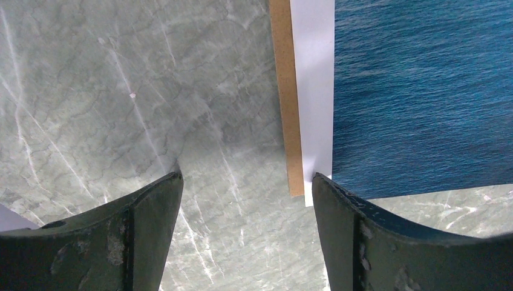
Please report the distance between the fingertips and the brown backing board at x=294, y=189. 0.033 m
